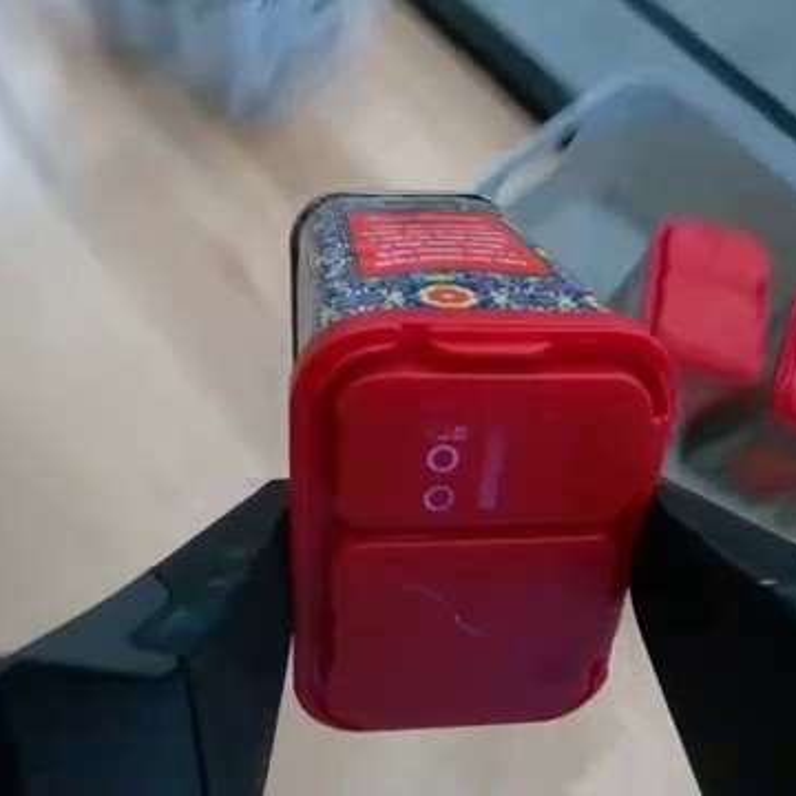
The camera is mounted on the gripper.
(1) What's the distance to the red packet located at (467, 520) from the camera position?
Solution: Its depth is about 8.9 centimeters.
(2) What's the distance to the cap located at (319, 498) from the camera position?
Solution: Its depth is about 8.6 centimeters.
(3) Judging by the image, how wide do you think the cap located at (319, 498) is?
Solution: Best guess: 4.4 centimeters.
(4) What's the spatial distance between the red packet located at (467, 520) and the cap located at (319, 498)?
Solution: 1.8 centimeters or so.
